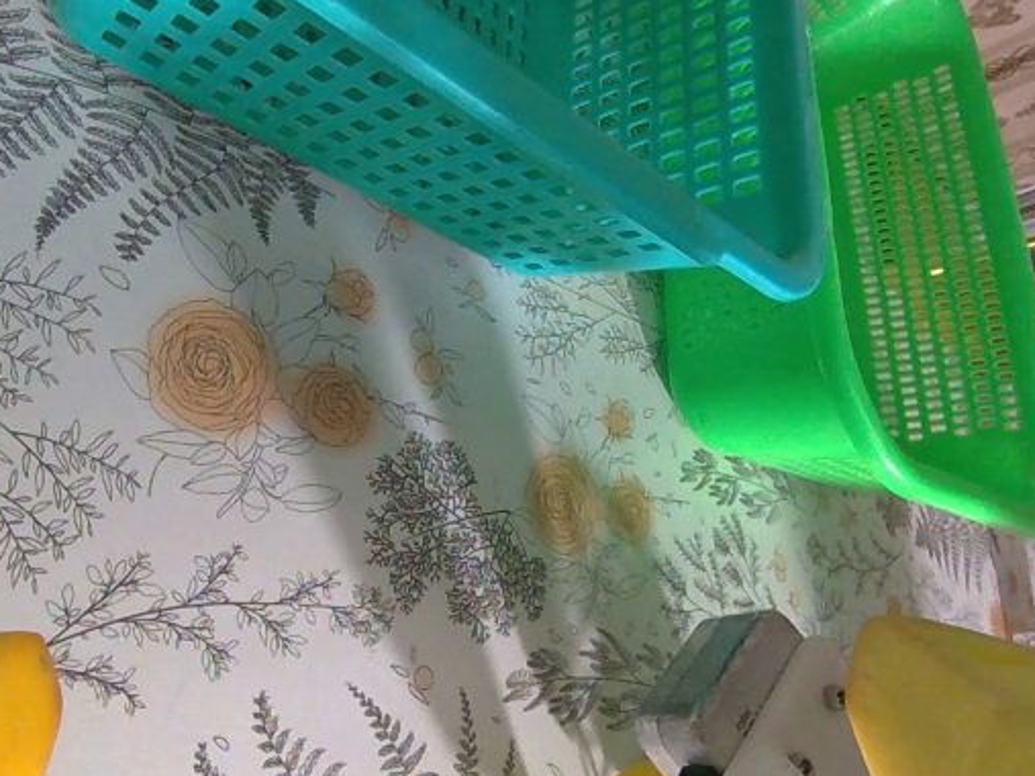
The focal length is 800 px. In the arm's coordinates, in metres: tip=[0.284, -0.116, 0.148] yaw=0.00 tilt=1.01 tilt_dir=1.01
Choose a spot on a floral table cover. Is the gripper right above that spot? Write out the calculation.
Floral table cover: at (354, 511)
Spot straight below the gripper: (90, 665)
Offset right in the picture ≈ 0.073 m
Offset up in the picture ≈ 0.045 m
Picture right, in the arm's axes = (cos(yaw), sin(yaw)) = (cos(0.00), sin(0.00)) = (1.000, 0.000)
Picture up, in the arm's axes = (-sin(yaw), cos(yaw)) = (0.000, 1.000)
Move = offset right * picture right + offset up * picture up = 0.073 * (1.000, 0.000) + 0.045 * (0.000, 1.000) = (0.073, 0.045) m
Target = tip + move = (0.284, -0.116) + (0.073, 0.045) = (0.357, -0.071) m
Length of the move = sqrt(0.073^2 + 0.045^2) = 0.086 m
Lined up (within 0.02 m)? 0.086 >= 0.02, so no
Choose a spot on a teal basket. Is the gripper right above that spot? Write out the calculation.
Teal basket: at (562, 76)
Spot straight below the gripper: (90, 665)
Offset right in the picture ≈ 0.165 m
Offset up in the picture ≈ 0.248 m
Picture right, in the arm's axes = (cos(yaw), sin(yaw)) = (cos(0.00), sin(0.00)) = (1.000, 0.000)
Picture up, in the arm's axes = (-sin(yaw), cos(yaw)) = (0.000, 1.000)
Move = offset right * picture right + offset up * picture up = 0.165 * (1.000, 0.000) + 0.248 * (0.000, 1.000) = (0.165, 0.248) m
Target = tip + move = (0.284, -0.116) + (0.165, 0.248) = (0.449, 0.132) m
Length of the move = sqrt(0.165^2 + 0.248^2) = 0.298 m
Lined up (within 0.02 m)? 0.298 >= 0.02, so no
